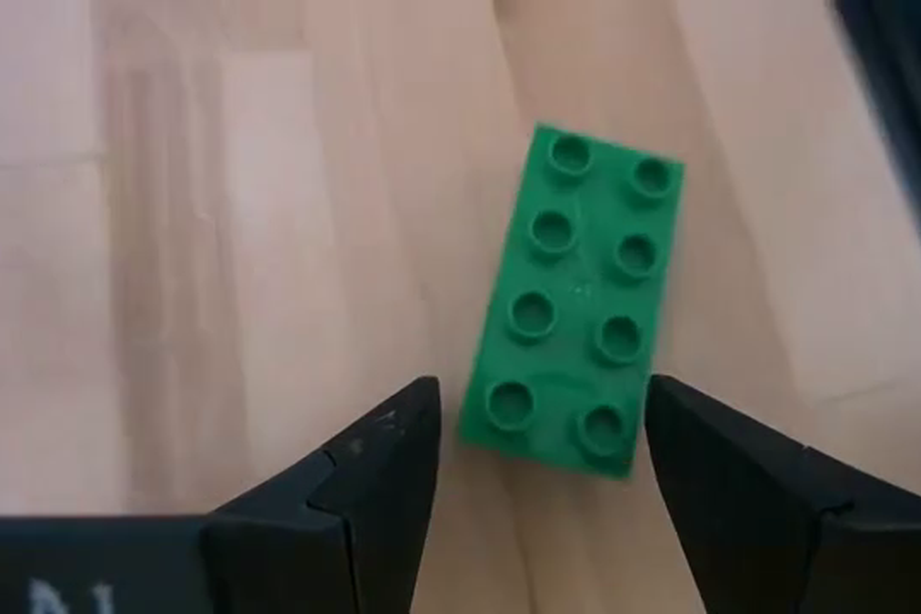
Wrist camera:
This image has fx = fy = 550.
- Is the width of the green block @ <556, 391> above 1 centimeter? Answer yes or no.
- yes
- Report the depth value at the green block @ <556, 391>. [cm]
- 9.4 centimeters
